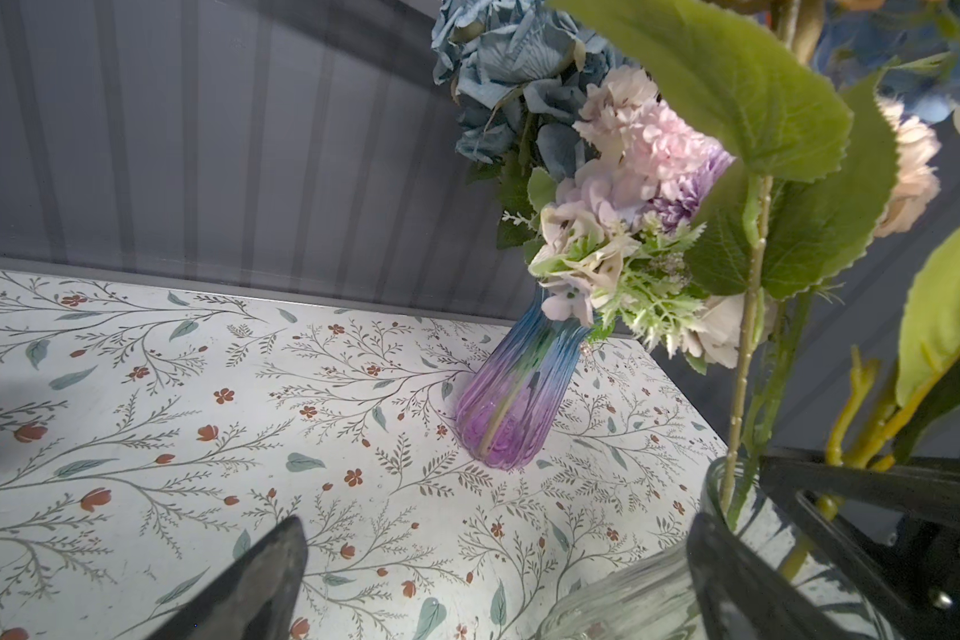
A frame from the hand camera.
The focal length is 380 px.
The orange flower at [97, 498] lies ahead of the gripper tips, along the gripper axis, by 5.0 inches.
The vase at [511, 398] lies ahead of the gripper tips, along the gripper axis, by 9.7 inches.
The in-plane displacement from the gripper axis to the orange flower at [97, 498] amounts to 10.8 inches to the left and 5.4 inches down.
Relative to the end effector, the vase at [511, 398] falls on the right.
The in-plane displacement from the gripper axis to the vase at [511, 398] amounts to 0.8 inches to the right and 6.0 inches down.
